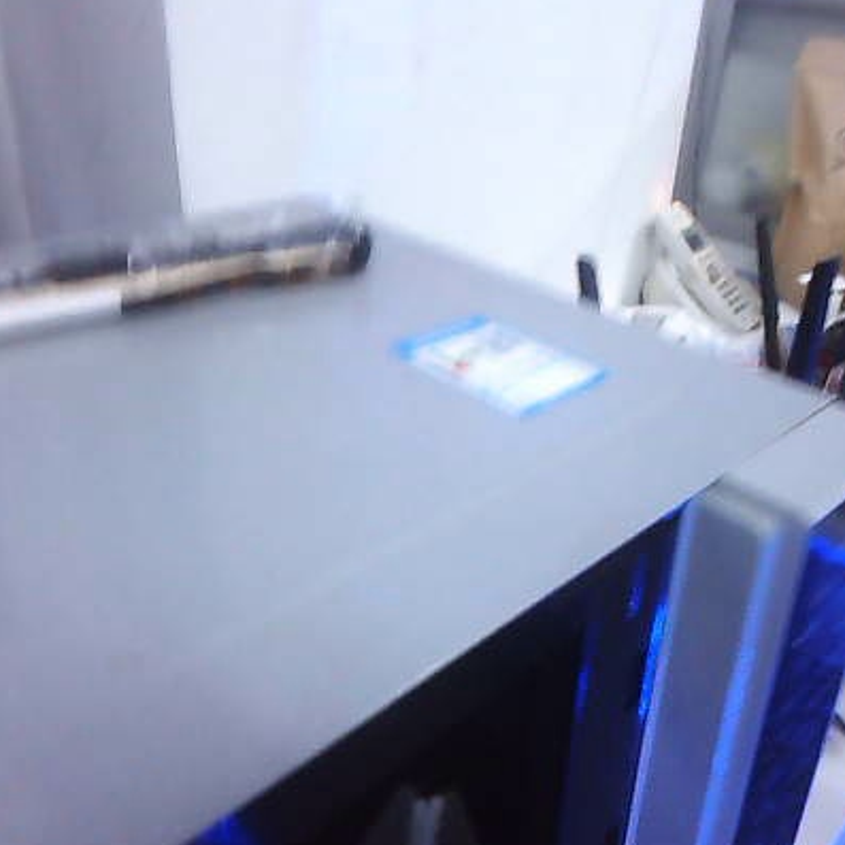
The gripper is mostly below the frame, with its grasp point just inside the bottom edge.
With respect to the gripper, is the dark blurred rod @ (181, 267) located on the left or on the right? Reply in plain English. To bring the tool in line with the dark blurred rod @ (181, 267), nudge it left.
In image terms, is the large black countertop microwave @ (250, 522) left of the end effector? Yes
